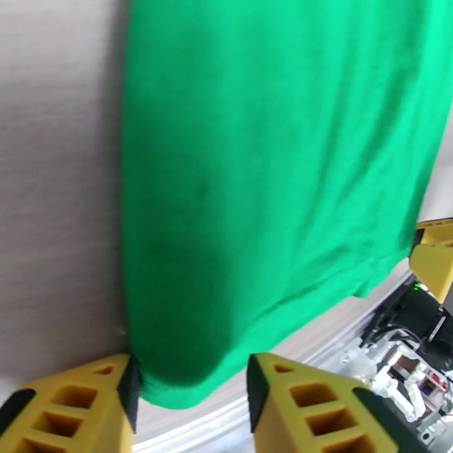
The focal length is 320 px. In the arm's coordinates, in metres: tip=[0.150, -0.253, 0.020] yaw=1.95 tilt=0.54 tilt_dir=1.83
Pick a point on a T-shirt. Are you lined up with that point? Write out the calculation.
T-shirt: pixel (277, 149)
Spot straight below the gripper: (184, 368)
Gap right in the image ≈ 0.033 m
Gap up in the image ≈ 0.064 m
Image right, in the arm's axes = (cos(yaw), sin(yaw)) = (cos(1.95), sin(1.95)) = (-0.370, 0.929)
Image up, in the arm's axes = (-sin(yaw), cos(yaw)) = (-0.929, -0.370)
Move = gap right * image right + gap up * image up = 0.033 * (-0.370, 0.929) + 0.064 * (-0.929, -0.370) = (-0.072, 0.007) m
New position = tip + move = (0.150, -0.253) + (-0.072, 0.007) = (0.078, -0.246) m
Distance to move = sqrt((-0.072)^2 + 0.007^2) = 0.072 m
Lined up (within 0.02 m)? 0.072 >= 0.02, so no
